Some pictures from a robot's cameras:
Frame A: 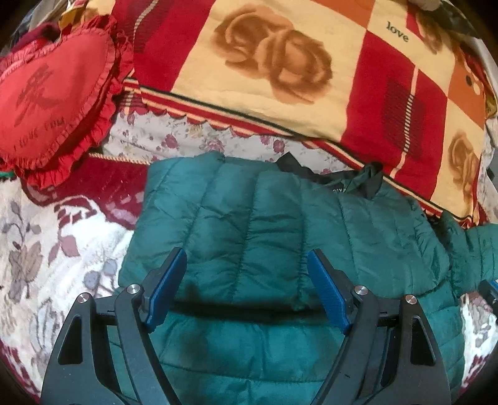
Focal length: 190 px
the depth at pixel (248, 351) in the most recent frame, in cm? 10.7 centimetres
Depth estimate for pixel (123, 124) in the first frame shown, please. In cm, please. 27.7 centimetres
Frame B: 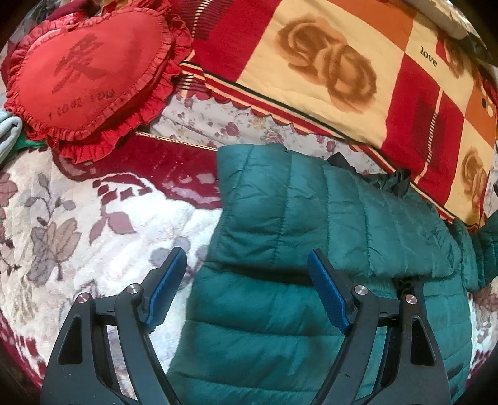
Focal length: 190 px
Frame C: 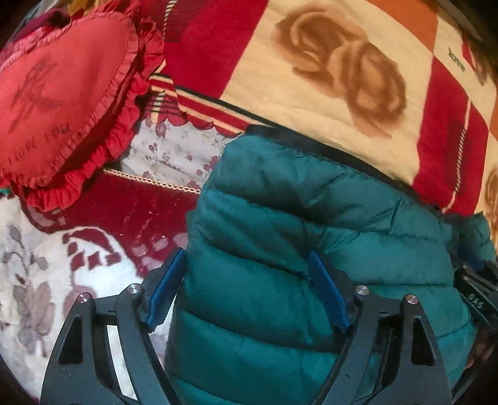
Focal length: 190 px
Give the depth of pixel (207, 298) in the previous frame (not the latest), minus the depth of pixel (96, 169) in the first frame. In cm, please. -14.3 centimetres
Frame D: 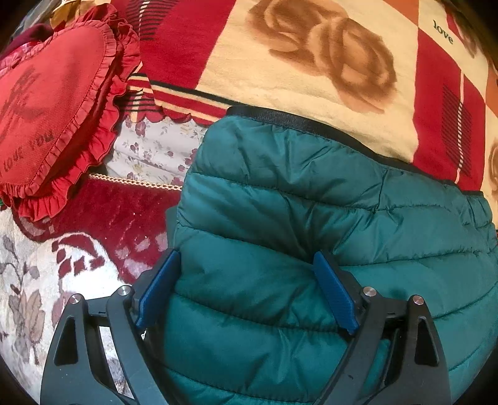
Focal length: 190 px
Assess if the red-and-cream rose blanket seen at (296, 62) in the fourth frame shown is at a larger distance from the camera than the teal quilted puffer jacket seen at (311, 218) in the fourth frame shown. yes
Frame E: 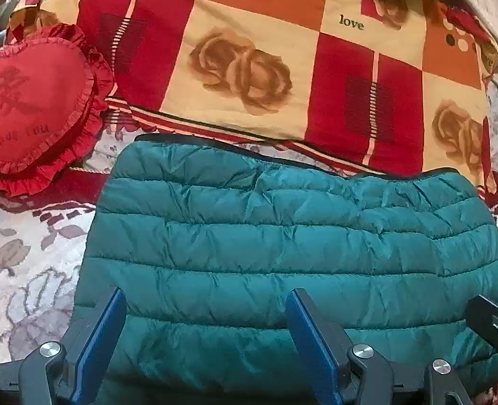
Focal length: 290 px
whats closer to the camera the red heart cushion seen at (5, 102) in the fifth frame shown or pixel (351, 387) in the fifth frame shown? pixel (351, 387) in the fifth frame shown
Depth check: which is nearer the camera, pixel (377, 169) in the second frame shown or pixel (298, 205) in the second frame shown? pixel (298, 205) in the second frame shown
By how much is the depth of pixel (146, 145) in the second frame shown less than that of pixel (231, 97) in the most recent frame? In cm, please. 22.6 centimetres
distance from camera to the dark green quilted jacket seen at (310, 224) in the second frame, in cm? 17.1 centimetres
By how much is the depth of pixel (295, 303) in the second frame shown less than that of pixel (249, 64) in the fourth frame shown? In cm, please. 4.2 centimetres
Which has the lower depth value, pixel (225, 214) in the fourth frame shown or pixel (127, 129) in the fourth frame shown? pixel (225, 214) in the fourth frame shown
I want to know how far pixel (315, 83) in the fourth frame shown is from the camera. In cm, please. 17.2 centimetres
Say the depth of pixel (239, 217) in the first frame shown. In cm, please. 16.9 centimetres
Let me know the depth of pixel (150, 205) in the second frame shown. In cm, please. 22.9 centimetres
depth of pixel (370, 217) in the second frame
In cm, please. 18.6 centimetres
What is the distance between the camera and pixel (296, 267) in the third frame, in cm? 10.8 centimetres
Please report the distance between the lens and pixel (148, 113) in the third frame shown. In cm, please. 22.4 centimetres
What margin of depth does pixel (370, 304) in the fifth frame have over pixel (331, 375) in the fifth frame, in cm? 11.1 centimetres
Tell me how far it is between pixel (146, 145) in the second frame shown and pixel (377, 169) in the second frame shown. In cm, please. 43.5 centimetres
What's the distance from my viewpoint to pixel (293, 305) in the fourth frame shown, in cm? 9.2 centimetres
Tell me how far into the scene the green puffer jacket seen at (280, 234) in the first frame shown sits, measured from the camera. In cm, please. 16.2 centimetres
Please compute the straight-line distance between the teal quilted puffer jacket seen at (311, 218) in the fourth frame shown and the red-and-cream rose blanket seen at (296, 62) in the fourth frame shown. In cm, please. 17.9 centimetres
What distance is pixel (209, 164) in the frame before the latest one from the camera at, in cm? 11.8 centimetres
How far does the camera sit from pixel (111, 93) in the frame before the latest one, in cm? 18.7 centimetres
